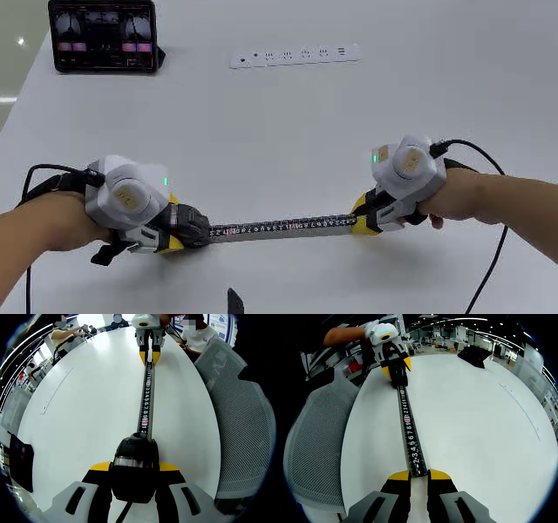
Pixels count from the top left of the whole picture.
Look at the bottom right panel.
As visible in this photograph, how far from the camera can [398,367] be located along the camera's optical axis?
22.7 centimetres

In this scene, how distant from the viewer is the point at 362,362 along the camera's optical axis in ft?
2.91

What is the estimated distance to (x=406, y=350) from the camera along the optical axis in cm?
21.4

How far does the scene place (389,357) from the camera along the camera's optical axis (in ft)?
0.77

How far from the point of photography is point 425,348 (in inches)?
123.27

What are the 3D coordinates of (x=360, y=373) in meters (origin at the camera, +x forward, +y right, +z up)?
(0.839, -0.732, 0.648)

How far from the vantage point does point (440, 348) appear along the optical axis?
120.84 inches

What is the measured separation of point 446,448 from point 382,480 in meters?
0.12

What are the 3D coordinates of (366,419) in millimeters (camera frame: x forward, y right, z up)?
(199, -129, 12)

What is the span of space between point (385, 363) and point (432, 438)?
263 millimetres

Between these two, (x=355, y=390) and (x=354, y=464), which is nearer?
(x=354, y=464)

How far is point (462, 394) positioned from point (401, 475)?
8.89 inches

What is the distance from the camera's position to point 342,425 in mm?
208

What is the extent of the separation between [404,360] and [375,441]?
240mm

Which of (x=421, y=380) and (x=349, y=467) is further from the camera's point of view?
(x=421, y=380)

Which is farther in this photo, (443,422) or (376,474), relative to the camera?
(443,422)

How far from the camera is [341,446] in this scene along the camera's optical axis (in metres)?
0.17

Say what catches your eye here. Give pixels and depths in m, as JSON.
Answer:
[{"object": "blade", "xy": [410, 436], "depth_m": 0.147}]
